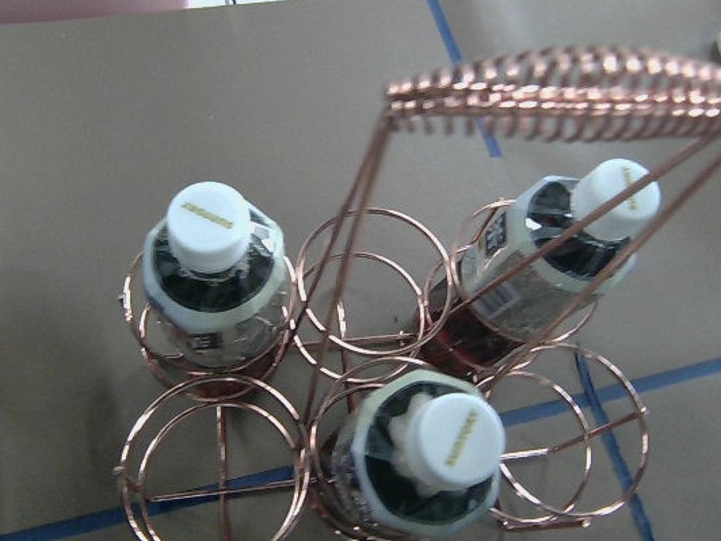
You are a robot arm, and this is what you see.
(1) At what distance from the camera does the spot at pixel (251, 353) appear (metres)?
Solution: about 0.305 metres
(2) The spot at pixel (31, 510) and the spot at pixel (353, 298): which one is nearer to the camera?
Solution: the spot at pixel (31, 510)
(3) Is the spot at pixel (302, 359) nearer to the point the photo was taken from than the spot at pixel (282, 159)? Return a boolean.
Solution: true
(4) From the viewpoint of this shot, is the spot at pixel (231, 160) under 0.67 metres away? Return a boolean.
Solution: true
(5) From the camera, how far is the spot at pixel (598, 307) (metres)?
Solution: about 0.488 metres
